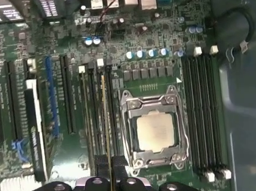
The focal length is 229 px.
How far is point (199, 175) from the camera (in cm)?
27.3
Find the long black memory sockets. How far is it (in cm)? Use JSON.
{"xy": [95, 111], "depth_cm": 26.7}
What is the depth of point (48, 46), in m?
0.264
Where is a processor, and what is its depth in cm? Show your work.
Position in the image: (155, 133)
Edges: (154, 111), (156, 152)
Apparent size = √((156 − 154)² + (152 − 111)²) = 41 px
Actual size ≈ 4.8 cm
Distance from the camera = focal length × actual size / apparent size = 229 × 4.8 / 41 = 26.8 cm
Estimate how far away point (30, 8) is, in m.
0.194
